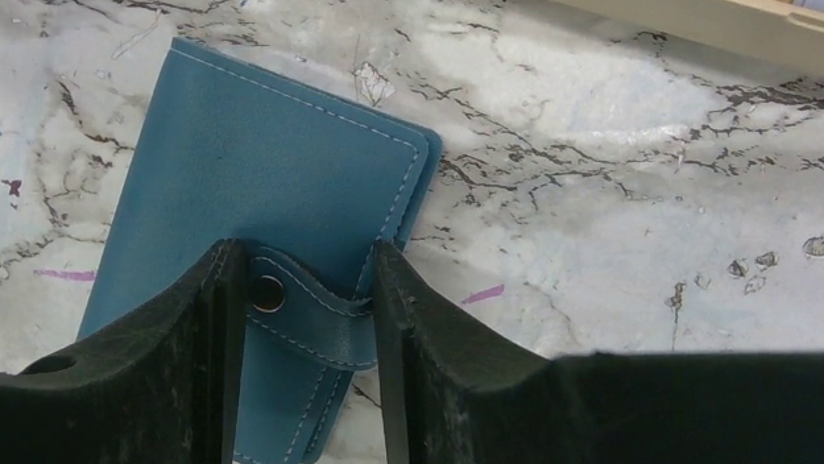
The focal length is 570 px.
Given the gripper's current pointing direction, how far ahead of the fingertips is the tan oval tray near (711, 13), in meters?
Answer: 0.015 meters.
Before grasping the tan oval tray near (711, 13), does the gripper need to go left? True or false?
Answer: False.
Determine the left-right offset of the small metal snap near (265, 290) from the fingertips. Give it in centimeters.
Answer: Left by 1.2 centimeters.
